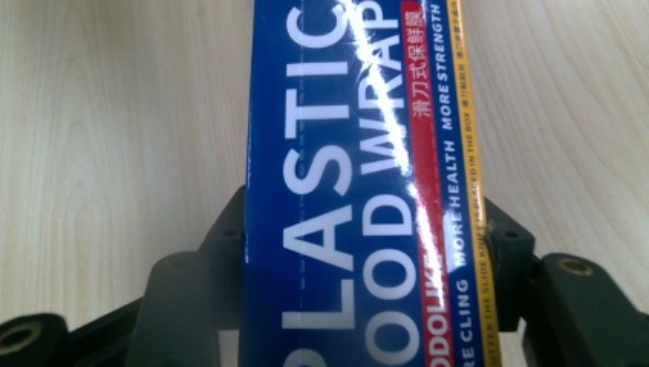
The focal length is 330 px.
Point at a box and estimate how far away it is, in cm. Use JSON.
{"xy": [368, 286], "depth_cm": 5.8}
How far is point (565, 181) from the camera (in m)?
0.184
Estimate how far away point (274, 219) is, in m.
0.062
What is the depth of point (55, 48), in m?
0.201
